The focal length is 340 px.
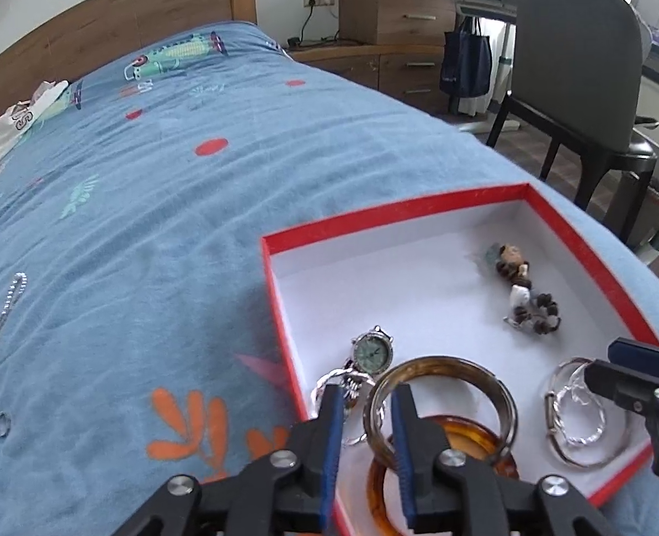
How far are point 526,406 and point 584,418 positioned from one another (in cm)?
4.1

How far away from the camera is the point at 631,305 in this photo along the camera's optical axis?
0.480ft

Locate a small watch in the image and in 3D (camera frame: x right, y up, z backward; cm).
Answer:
(372, 352), at (2.3, -4.5, -17.6)

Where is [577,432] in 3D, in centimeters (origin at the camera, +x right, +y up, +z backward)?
(13.7, -8.9, -13.5)

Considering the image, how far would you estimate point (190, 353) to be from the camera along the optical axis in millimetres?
189

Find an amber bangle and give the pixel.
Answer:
[394,519]

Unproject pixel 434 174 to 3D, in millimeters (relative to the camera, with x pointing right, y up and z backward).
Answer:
(98, 91, -305)

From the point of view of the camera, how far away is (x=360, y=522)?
121mm

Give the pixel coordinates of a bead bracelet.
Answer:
(524,301)

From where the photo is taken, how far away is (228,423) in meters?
0.158

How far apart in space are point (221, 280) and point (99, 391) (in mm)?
115

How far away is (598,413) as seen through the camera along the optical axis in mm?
139

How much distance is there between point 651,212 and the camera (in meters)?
0.796

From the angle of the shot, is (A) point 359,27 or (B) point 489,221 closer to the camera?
(B) point 489,221

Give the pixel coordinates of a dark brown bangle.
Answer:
[483,376]

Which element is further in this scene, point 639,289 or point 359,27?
point 359,27

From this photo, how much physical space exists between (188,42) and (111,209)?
41.44 inches

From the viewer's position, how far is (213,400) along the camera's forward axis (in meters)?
0.167

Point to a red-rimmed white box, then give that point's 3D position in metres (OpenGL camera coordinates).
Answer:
[428,213], at (0.066, 0.038, -0.223)

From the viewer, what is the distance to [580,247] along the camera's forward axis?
7.23 inches

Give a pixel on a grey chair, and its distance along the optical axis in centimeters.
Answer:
(577,72), 56.7 centimeters

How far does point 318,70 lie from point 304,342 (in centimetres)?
77.2

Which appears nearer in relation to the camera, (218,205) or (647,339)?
(647,339)
